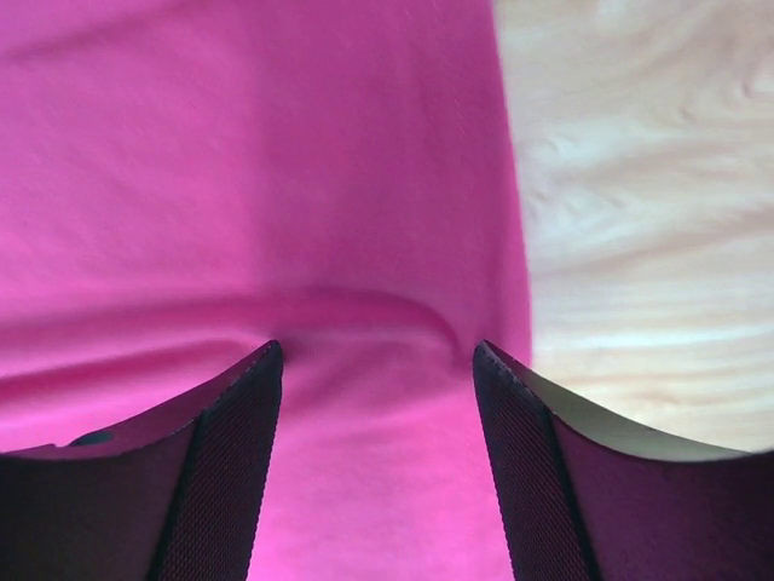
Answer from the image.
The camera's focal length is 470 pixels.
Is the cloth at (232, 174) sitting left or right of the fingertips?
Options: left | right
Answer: left
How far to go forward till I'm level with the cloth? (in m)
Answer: 0.025 m.
